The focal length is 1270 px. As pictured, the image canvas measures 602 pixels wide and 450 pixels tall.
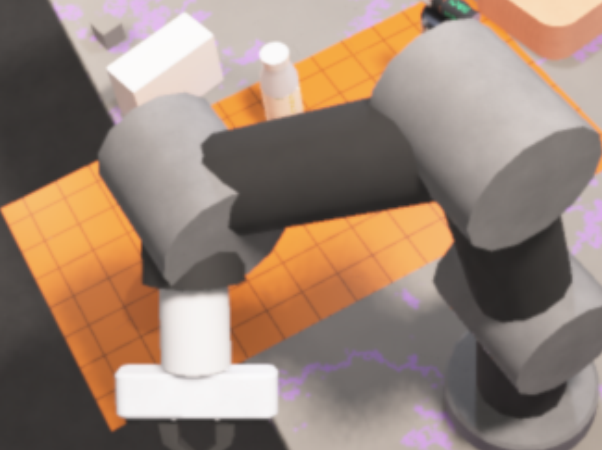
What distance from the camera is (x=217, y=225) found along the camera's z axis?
0.938m

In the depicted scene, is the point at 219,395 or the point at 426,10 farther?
the point at 426,10

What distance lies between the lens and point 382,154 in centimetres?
86.5

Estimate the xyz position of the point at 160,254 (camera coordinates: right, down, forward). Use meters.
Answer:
(-0.104, 0.022, 0.939)

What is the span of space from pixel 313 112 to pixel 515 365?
0.932 ft

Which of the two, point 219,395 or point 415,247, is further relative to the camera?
point 415,247

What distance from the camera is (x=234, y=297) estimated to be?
1.337 metres

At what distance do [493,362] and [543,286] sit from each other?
0.153 meters

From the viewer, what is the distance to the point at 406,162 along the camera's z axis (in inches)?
33.82

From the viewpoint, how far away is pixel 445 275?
3.592ft

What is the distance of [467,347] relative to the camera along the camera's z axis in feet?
4.068

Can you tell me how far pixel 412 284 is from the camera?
4.350ft

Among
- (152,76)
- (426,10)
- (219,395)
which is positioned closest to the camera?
(219,395)

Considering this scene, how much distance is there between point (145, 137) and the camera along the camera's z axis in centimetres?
96.1

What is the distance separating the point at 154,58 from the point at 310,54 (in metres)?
0.197

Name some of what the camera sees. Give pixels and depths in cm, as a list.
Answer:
- box (167,65): 142.5 cm
- bottle (278,82): 137.2 cm
- battery (445,2): 128.6 cm

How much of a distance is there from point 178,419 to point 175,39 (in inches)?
22.53

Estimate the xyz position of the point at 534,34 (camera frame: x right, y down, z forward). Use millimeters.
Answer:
(264, -217, 1460)
